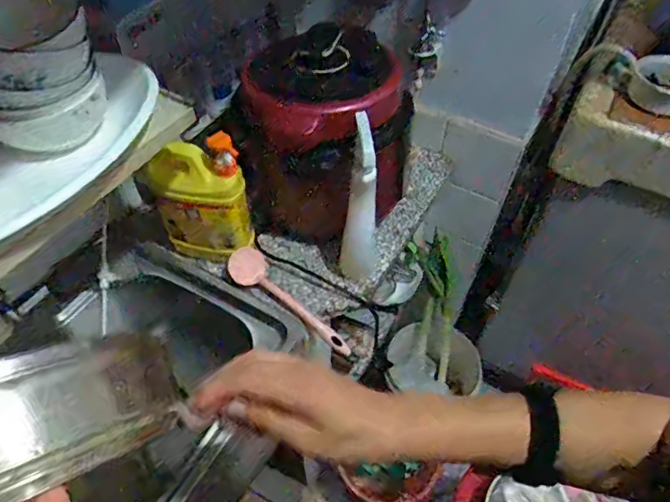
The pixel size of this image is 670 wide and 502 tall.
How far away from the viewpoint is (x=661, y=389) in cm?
103.3

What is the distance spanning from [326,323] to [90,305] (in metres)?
0.383

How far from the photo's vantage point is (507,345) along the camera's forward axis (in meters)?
1.298

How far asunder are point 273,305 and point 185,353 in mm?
170

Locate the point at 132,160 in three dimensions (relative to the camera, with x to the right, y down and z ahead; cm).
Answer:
(-22.8, -10.2, 56.7)

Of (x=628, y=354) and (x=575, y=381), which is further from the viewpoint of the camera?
(x=575, y=381)

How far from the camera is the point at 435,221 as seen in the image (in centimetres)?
117.8

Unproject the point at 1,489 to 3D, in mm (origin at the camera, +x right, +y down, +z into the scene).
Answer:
(-198, 142, 299)

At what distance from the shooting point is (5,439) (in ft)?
1.143

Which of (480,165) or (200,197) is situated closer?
(200,197)

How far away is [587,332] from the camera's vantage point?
1125mm

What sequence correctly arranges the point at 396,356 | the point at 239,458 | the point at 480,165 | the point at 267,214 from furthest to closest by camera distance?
the point at 396,356, the point at 480,165, the point at 267,214, the point at 239,458

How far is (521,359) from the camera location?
1.306m

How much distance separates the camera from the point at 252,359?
400 millimetres

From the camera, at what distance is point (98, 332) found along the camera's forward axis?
32.03 inches

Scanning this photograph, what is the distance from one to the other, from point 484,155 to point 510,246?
251 mm

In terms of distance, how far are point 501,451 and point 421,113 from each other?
0.740 meters

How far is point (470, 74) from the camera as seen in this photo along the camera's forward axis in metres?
0.865

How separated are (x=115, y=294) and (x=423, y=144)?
65.7cm

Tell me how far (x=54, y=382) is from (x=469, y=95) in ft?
2.606

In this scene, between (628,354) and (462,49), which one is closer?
(462,49)

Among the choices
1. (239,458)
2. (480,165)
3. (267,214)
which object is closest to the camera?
(239,458)

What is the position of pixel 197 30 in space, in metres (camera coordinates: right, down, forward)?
(-0.218, -0.350, 0.800)
